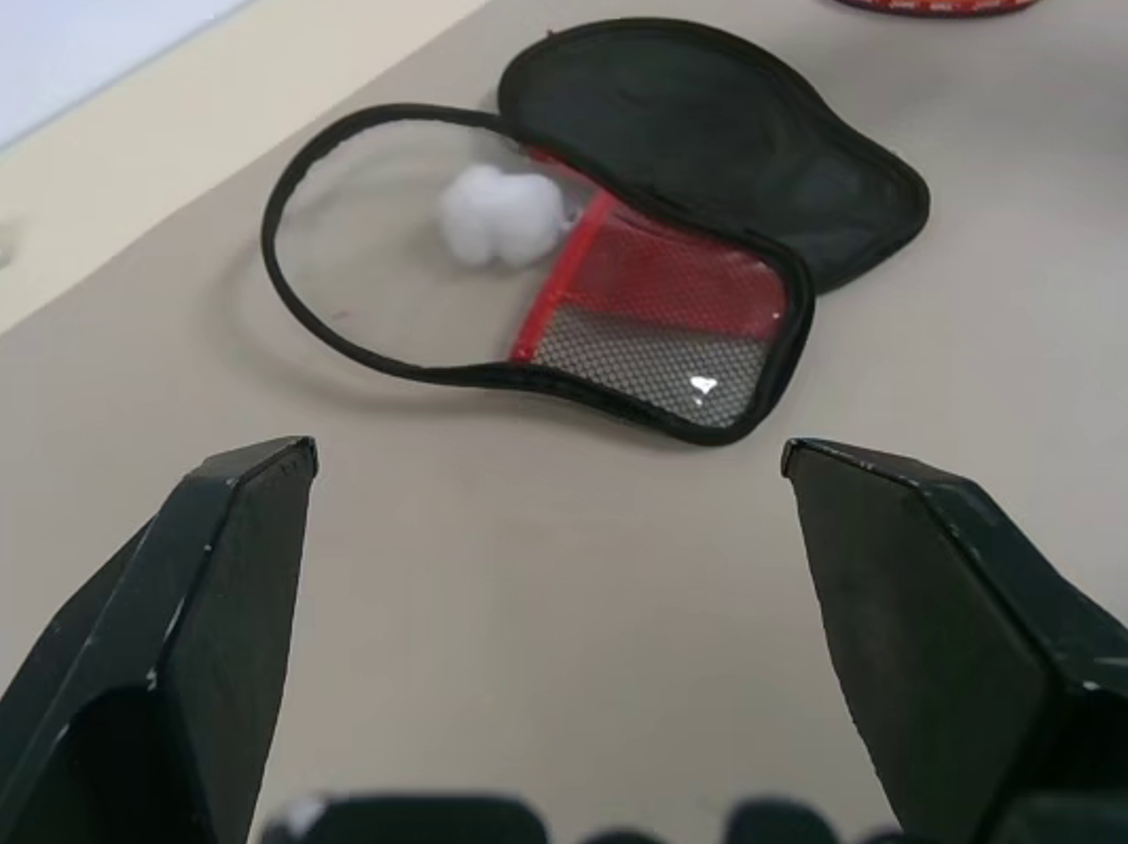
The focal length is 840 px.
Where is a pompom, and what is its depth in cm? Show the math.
Pixel: (500, 216)
Opposite edges: (502, 260), (506, 174)
Apparent span = √((506 - 502)² + (260 - 174)²) = 86 px
Actual span ≈ 4.2 cm
Distance = focal length · actual span / apparent span = 840 · 4.2 / 86 = 41.0 cm
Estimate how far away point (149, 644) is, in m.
0.06
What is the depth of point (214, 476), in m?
0.08
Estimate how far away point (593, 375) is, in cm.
36.6
